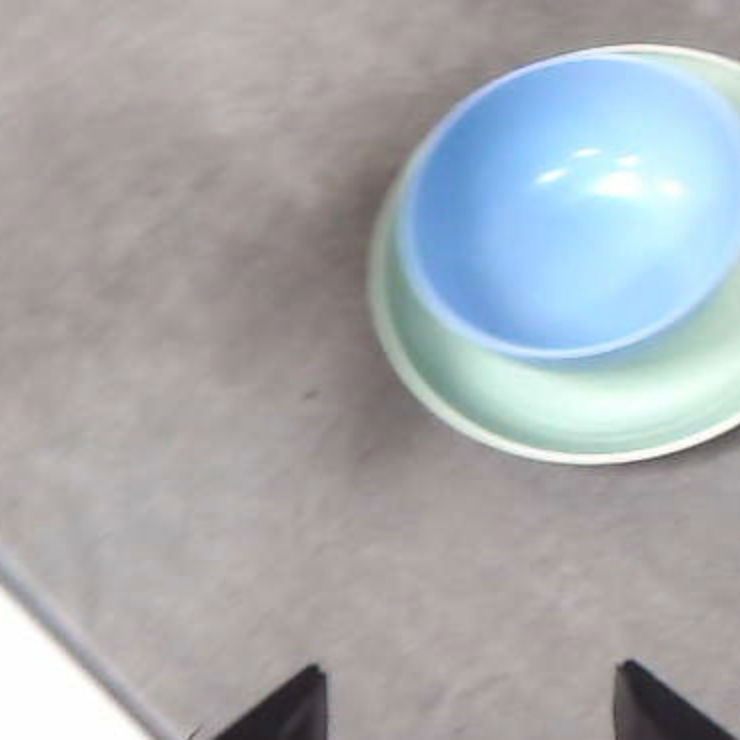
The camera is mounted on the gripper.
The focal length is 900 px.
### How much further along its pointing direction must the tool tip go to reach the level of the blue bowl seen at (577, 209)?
Around 31.7 centimeters to go.

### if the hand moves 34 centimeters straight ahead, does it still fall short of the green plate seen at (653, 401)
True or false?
False

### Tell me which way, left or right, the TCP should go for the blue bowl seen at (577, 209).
My answer: right.

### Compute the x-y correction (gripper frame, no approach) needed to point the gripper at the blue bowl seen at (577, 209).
In the gripper frame, pointing the fingers straight at the blue bowl seen at (577, 209) calls for a shift of 5.0 centimeters right and 3.8 centimeters up.

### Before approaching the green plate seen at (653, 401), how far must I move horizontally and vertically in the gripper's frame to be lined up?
The gripper should go 7.6 centimeters right and 3.2 centimeters down.

